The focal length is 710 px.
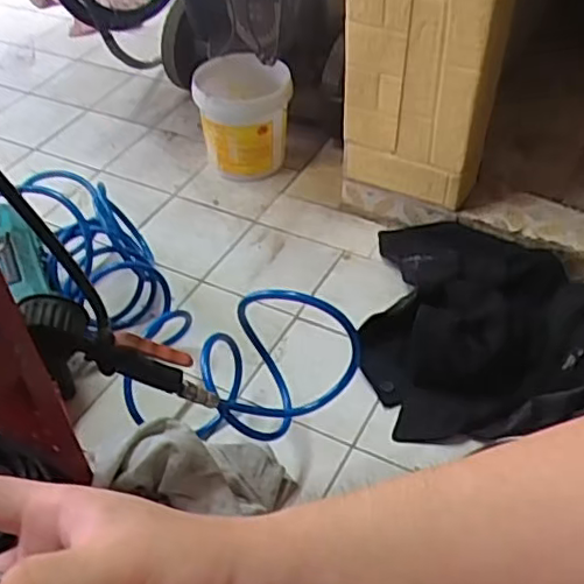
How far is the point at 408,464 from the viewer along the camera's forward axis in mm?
1073

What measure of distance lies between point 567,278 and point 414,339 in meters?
0.362

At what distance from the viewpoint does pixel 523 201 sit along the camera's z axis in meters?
1.405

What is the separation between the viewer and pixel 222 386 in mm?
1173

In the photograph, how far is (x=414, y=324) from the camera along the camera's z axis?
1.111m

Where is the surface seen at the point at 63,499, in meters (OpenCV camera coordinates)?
(-0.099, 0.090, 0.300)

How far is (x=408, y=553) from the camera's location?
0.291 meters

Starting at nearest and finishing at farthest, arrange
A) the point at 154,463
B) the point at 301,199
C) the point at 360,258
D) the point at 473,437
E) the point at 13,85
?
the point at 154,463
the point at 473,437
the point at 360,258
the point at 301,199
the point at 13,85

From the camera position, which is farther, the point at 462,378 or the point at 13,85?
the point at 13,85

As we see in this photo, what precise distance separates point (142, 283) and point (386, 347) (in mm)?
443

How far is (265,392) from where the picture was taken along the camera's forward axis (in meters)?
1.161

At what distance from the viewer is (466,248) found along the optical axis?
136.4cm

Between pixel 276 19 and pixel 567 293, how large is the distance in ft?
2.608

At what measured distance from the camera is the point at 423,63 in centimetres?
125.7

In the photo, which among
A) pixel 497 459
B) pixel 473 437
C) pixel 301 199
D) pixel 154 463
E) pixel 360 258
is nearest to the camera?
pixel 497 459

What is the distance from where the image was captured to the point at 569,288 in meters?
1.254

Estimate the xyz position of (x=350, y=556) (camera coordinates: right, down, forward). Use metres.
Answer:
(0.024, 0.110, 0.290)

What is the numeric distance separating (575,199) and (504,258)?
233 mm

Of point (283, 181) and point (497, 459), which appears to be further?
point (283, 181)

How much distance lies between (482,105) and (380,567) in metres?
1.168

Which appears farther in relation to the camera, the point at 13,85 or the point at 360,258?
the point at 13,85

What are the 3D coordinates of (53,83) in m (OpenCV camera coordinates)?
(-0.669, -0.583, 1.976)

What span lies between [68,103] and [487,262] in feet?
3.986
